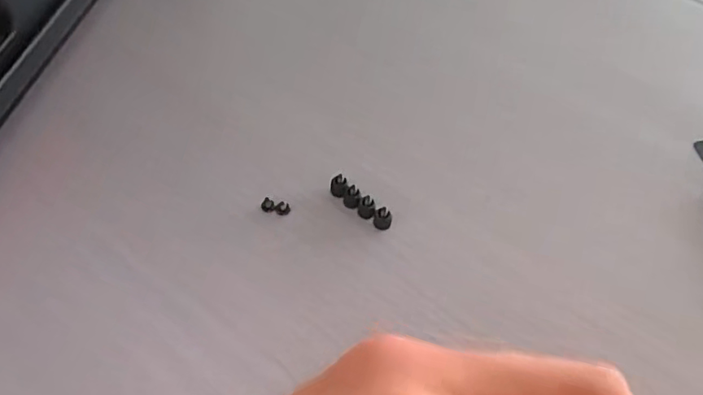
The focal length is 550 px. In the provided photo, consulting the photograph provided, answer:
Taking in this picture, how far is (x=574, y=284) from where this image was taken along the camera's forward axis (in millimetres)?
280

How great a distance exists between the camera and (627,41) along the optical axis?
430mm

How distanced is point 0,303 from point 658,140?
372 millimetres

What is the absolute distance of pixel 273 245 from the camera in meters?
0.28

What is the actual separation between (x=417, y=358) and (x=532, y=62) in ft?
1.13

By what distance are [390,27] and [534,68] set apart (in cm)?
11.8

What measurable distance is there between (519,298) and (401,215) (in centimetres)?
7.2

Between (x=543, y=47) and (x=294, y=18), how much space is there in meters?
0.19

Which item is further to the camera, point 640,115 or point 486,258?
point 640,115

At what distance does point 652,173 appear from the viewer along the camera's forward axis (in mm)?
319

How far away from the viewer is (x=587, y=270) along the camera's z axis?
0.936 feet

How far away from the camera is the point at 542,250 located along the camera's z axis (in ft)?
0.95

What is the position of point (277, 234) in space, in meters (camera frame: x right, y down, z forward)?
(-0.038, 0.019, 0.284)

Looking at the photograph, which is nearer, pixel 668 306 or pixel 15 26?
pixel 668 306

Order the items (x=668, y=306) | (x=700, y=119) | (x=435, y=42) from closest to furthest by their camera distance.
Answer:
(x=668, y=306)
(x=700, y=119)
(x=435, y=42)

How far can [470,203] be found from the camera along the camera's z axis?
302 millimetres

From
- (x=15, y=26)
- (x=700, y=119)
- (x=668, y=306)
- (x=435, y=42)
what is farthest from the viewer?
(x=435, y=42)

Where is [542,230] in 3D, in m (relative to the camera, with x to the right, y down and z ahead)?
(0.103, 0.018, 0.298)

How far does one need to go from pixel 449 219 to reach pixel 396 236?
31 millimetres

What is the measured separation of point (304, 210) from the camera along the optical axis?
0.29m

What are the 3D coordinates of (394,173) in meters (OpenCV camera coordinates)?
(0.024, -0.013, 0.310)

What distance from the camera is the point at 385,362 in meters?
0.12

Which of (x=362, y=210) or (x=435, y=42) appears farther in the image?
(x=435, y=42)
